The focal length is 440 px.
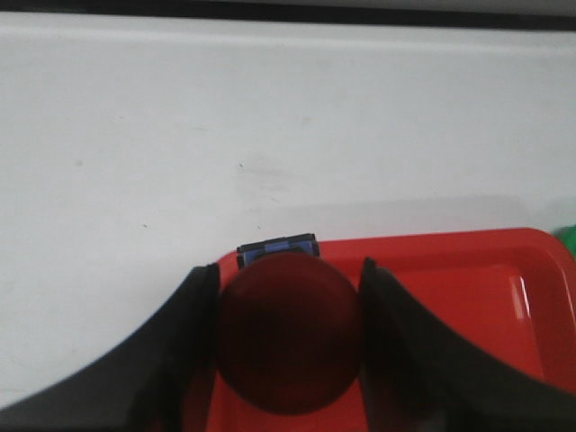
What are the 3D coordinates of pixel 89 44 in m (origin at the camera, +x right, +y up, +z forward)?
(-0.148, 0.113, 0.332)

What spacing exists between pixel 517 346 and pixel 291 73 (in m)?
0.267

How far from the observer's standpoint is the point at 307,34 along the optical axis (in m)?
0.368

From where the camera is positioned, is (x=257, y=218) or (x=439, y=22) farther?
(x=439, y=22)

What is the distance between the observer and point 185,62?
34.2 centimetres

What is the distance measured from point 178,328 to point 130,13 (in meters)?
0.325

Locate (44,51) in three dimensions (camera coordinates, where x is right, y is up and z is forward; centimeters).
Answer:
(-17.8, 10.5, 32.4)

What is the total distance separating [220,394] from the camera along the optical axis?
11.00 inches

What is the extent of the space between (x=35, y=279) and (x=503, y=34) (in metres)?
0.423

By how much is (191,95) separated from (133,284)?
0.473 feet

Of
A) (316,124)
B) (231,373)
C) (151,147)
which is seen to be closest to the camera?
(231,373)

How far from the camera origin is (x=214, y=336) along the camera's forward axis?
108 millimetres

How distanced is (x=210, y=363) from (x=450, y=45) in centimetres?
36.6

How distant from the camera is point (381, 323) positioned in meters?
0.097

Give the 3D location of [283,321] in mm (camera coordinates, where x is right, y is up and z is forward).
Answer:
(-1, -30, 104)

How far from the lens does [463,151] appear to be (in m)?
0.363

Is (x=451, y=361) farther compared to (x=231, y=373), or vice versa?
(x=231, y=373)

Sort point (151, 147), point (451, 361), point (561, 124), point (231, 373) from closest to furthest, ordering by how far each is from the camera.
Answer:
point (451, 361), point (231, 373), point (151, 147), point (561, 124)

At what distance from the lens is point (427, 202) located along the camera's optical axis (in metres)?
0.344

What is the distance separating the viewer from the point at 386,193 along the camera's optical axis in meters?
0.341

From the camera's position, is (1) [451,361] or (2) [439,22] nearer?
(1) [451,361]

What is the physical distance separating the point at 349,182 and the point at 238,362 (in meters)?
0.247

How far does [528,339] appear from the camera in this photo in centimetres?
32.5
